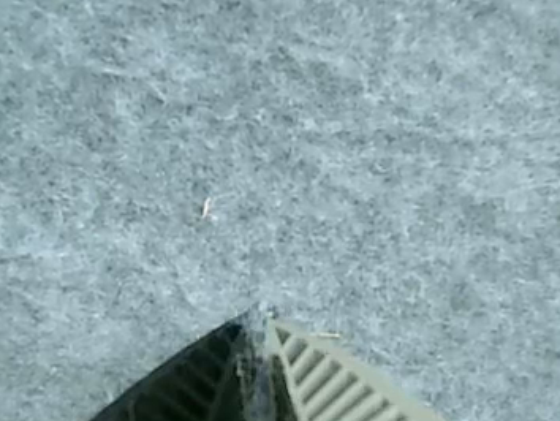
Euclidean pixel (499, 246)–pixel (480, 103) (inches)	1.2
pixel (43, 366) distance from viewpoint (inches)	6.1
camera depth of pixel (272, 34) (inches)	5.2
